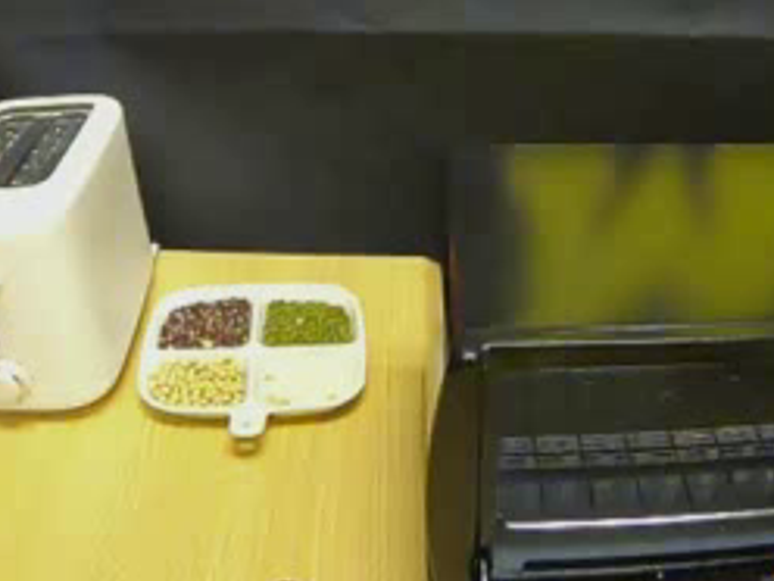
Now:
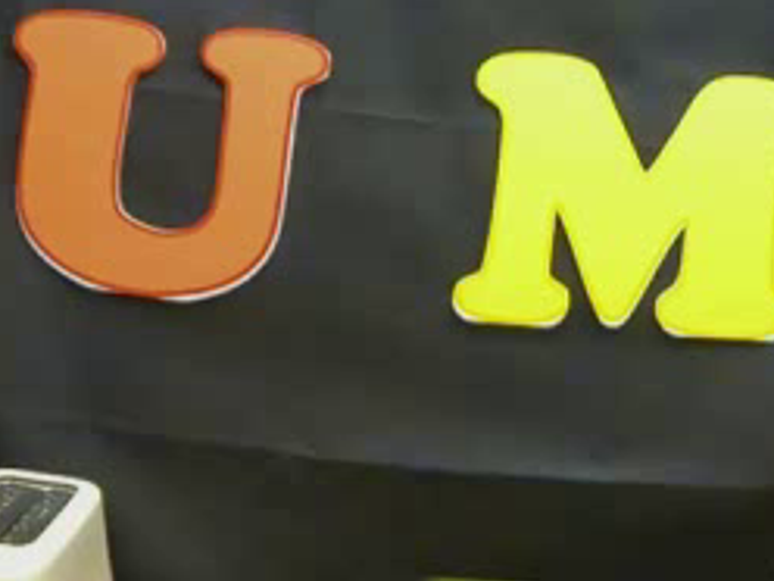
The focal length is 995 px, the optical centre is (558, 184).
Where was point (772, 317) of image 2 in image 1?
out of view
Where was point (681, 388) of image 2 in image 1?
out of view
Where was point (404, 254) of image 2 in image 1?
out of view
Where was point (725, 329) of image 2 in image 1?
out of view
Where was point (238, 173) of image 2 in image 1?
out of view
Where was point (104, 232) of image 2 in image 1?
out of view
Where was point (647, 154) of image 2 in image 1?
out of view
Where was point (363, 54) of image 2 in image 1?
out of view
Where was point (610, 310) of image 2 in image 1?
out of view
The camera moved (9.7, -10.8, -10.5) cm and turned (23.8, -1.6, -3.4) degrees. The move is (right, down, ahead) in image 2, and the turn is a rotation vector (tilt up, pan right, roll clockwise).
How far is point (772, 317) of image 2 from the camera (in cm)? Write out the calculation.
Same point in image 1: out of view, so can't triangulate
Depth ≈ 98.9 cm
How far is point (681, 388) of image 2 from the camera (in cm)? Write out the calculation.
Same point in image 1: out of view, so can't triangulate
Depth ≈ 97.4 cm
